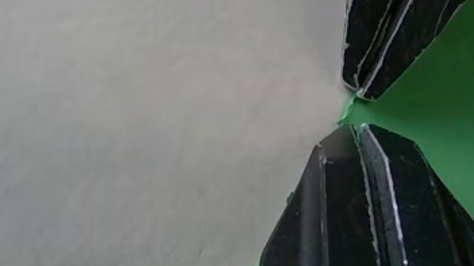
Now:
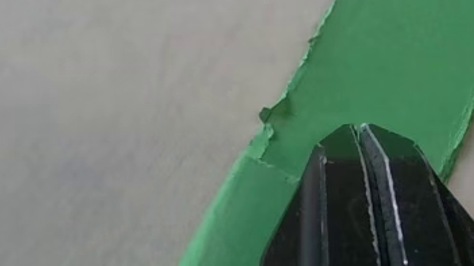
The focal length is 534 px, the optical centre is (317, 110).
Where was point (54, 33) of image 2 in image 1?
[66, 102]
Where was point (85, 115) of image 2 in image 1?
[97, 195]
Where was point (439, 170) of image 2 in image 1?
out of view
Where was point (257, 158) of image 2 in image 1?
hidden
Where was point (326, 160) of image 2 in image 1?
on the gripper
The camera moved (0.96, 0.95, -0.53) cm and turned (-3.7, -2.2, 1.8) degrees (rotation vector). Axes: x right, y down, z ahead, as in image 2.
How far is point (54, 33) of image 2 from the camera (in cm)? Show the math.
Match in image 1: (66, 102)
Lens distortion: small
Corrected for the turn = (66, 102) rotated by (3.7, 2.2, -1.8) degrees = (89, 75)
Shift in y = 75 - 33 = 42 px
Pixels from centre = 75 - 110 = -35 px
Depth = (focal length · move down - pixels from centre · move ahead) / shift = (534 · 0.95 - (-35) · (-0.53)) / 42 = (507.3 - 18.55) / 42 = 488.75 / 42 = 11.6 cm
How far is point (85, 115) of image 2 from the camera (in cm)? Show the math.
Match in image 1: (97, 195)
Lens distortion: small
Corrected for the turn = (97, 195) rotated by (3.7, 2.2, -1.8) degrees = (125, 165)
Shift in y = 165 - 115 = 50 px
Pixels from centre = 165 - 110 = 55 px
Depth = (focal length · move down - pixels from centre · move ahead) / shift = (534 · 0.95 - 55 · (-0.53)) / 50 = (507.3 - (-29.15)) / 50 = 536.45 / 50 = 10.7 cm
